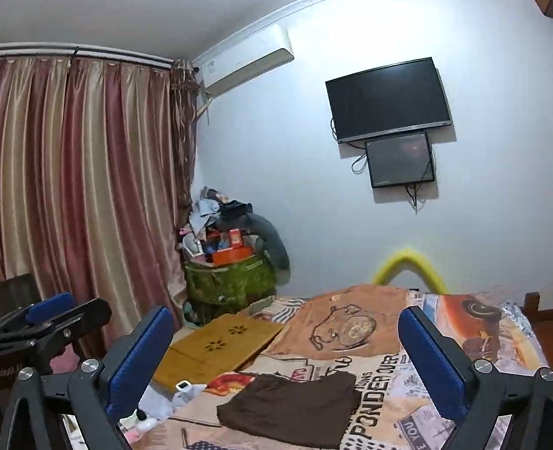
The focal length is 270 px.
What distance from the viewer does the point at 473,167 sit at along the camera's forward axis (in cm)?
120.9

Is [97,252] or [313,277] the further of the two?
[313,277]

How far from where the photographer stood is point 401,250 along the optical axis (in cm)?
153.6

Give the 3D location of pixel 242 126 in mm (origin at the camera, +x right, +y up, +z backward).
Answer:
(-274, 797, -2055)

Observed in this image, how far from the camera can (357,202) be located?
1.654m

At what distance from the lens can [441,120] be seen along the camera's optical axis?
1.213 m

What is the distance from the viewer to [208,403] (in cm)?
49.2

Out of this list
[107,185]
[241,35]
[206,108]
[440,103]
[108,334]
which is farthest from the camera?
[206,108]

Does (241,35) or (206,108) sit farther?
(206,108)

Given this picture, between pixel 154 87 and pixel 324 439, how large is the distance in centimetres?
257.2

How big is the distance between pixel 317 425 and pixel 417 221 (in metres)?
1.392

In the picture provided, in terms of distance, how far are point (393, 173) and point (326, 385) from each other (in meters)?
1.277

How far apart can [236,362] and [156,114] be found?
2.076 metres

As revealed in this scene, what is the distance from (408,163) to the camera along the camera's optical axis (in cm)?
136.8

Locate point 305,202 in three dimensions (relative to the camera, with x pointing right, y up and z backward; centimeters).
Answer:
(20.0, 16.1, -185.7)

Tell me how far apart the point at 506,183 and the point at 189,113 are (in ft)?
8.224

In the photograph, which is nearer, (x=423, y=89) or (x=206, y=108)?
(x=423, y=89)

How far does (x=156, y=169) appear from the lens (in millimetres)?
1976

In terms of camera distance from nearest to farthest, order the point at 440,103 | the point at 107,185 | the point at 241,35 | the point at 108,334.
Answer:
the point at 440,103 < the point at 108,334 < the point at 107,185 < the point at 241,35

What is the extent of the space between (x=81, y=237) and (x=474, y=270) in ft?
8.033

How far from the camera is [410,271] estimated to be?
1.507m

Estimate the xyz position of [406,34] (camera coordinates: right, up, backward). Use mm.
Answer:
(819, 1239, -1241)

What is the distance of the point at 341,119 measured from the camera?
5.078 ft
